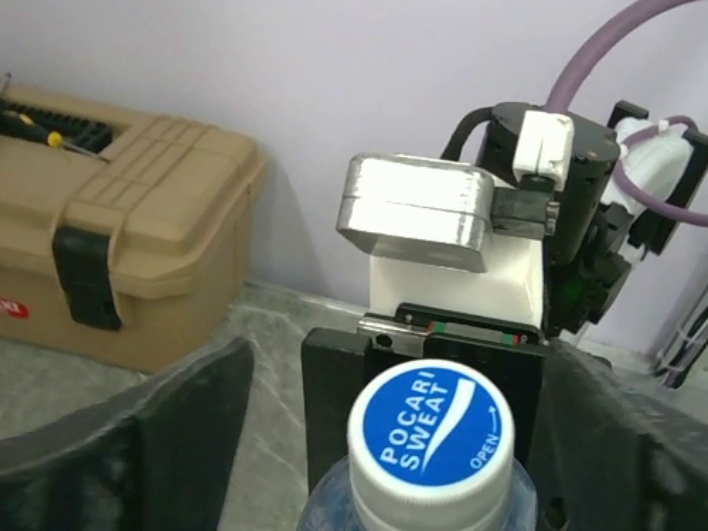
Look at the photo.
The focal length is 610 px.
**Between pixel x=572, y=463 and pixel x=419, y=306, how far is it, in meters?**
about 0.089 m

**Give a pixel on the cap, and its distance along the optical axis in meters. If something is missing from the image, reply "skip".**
x=432, y=439, 0.105 m

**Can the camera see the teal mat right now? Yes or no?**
no

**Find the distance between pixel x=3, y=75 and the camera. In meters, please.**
about 0.800 m

